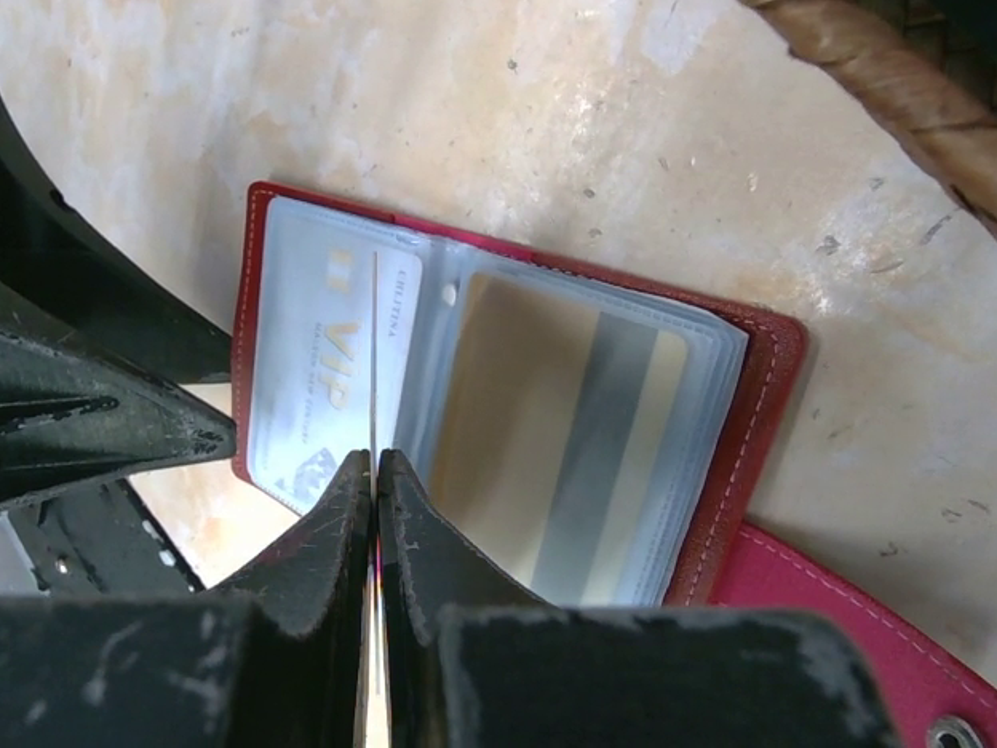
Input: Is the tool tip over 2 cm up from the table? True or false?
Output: true
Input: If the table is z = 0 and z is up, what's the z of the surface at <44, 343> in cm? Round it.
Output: It's 7 cm up.
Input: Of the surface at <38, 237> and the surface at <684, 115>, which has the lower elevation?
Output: The surface at <684, 115> is lower.
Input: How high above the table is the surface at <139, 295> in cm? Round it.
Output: It's 3 cm up.
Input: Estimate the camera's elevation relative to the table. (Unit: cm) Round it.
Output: The camera is at 14 cm.
